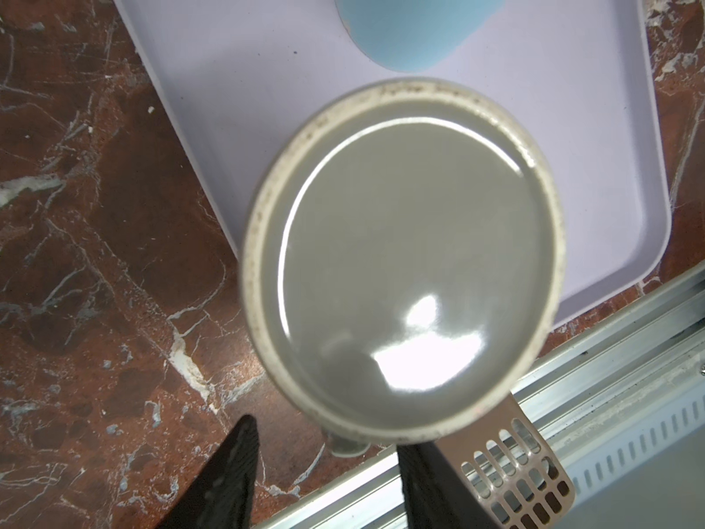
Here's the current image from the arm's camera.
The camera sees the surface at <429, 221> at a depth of 6.9 centimeters.
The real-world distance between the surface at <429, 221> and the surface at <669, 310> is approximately 29.9 centimeters.
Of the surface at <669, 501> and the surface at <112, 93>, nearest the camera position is the surface at <112, 93>.
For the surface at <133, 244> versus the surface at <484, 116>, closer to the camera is the surface at <484, 116>.
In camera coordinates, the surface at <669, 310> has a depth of 25.5 centimeters.
